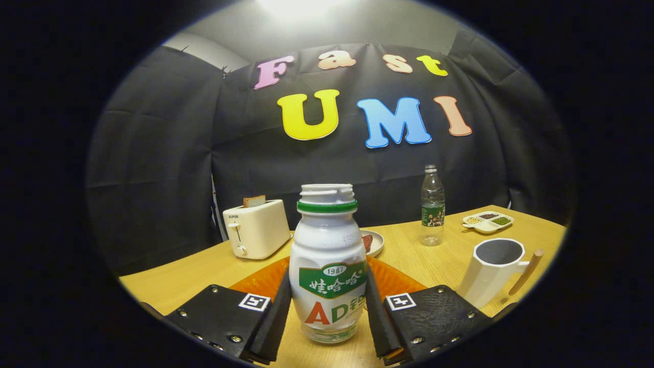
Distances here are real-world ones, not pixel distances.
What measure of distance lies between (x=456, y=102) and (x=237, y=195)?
57.26 inches

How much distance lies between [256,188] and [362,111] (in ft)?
2.221

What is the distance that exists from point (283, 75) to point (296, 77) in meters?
0.095

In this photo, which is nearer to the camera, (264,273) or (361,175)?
(264,273)

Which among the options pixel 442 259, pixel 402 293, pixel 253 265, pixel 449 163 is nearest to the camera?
pixel 402 293

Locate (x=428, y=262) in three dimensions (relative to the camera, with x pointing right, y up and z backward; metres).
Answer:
(0.188, -0.160, -0.257)

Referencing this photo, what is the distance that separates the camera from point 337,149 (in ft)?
2.444

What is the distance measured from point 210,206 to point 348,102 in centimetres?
96.5

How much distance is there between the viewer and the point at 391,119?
0.738 m

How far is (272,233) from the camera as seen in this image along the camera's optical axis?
43.8cm

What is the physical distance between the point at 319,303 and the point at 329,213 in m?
0.072

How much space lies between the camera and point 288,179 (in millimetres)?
755

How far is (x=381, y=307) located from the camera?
2.47 inches

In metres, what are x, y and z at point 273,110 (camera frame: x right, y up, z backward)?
(-0.311, 0.483, -0.752)

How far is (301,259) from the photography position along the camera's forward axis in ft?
0.311

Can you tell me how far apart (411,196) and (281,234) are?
1.955 ft

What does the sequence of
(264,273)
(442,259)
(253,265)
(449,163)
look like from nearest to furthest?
(264,273) → (442,259) → (253,265) → (449,163)

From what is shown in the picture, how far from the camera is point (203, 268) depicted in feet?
0.923

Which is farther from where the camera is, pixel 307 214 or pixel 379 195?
pixel 379 195

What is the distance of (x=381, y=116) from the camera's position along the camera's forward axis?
0.740 m

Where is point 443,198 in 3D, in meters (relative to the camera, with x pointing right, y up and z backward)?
(0.263, -0.022, -0.334)

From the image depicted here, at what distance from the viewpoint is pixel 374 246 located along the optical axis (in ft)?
1.196
